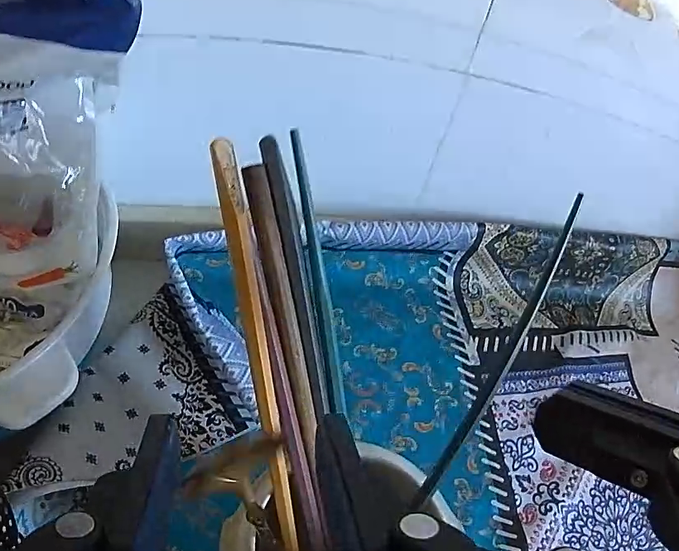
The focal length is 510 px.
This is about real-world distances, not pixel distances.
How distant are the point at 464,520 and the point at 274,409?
18.3 cm

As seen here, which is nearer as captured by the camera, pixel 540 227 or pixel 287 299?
pixel 287 299

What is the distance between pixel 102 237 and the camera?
228 millimetres

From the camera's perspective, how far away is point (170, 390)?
11.27 inches

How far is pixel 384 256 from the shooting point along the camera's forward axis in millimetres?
383

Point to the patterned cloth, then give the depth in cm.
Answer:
(416, 308), 38.7 cm

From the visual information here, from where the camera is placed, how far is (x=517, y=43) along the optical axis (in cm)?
28.0

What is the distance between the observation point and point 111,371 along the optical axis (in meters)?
0.28

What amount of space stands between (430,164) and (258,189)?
21.1 cm

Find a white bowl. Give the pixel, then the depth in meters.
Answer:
(18,382), 0.175 meters

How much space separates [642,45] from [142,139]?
13.61 inches

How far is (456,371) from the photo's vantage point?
357 millimetres

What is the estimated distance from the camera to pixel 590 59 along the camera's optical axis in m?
0.29

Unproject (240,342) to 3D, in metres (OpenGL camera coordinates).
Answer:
(-0.059, -0.040, -0.300)

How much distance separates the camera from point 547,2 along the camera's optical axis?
0.26m

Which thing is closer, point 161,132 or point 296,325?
point 296,325

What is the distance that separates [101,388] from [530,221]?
1.127 feet

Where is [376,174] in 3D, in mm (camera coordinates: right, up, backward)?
(26, 69, -346)
